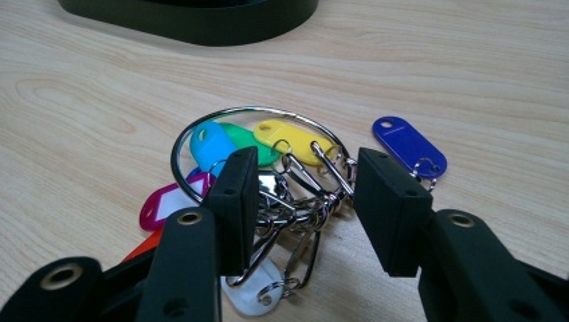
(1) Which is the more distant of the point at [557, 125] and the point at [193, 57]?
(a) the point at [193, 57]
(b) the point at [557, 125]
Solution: (a)
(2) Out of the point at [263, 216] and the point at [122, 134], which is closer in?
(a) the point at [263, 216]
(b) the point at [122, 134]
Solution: (a)
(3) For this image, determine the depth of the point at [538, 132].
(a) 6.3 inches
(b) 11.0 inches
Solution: (a)
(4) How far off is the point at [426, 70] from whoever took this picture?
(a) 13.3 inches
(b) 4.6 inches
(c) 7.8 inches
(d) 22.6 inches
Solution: (c)
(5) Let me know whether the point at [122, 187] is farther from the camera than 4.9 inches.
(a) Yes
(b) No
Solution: (a)
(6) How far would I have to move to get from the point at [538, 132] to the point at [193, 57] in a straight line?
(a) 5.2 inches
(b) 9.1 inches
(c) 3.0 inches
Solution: (b)
